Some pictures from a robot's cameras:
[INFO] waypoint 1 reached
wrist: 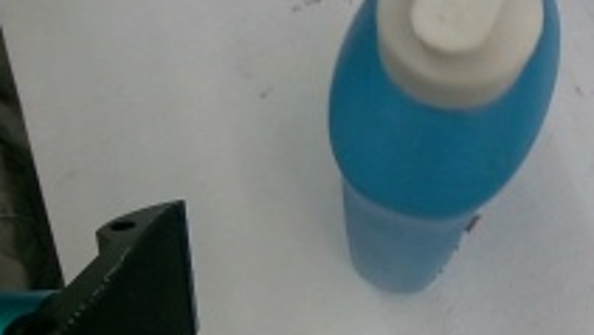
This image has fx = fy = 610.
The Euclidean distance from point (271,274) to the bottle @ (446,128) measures 18.7 centimeters.
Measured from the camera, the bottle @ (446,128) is 12.4 centimeters away.
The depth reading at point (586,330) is 27.0 centimeters.
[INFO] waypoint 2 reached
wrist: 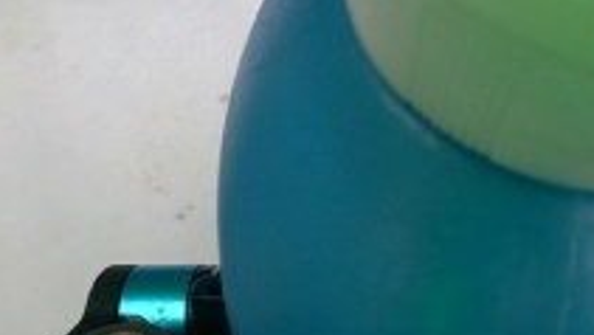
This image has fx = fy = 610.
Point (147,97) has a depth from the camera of 25.9 centimeters.
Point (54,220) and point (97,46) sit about 7.9 centimeters from each other.
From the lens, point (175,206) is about 23.7 centimeters away.
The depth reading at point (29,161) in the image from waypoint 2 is 25.0 centimeters.
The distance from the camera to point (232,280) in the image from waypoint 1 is 29.8 centimeters.
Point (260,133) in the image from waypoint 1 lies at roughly 31.9 centimeters from the camera.
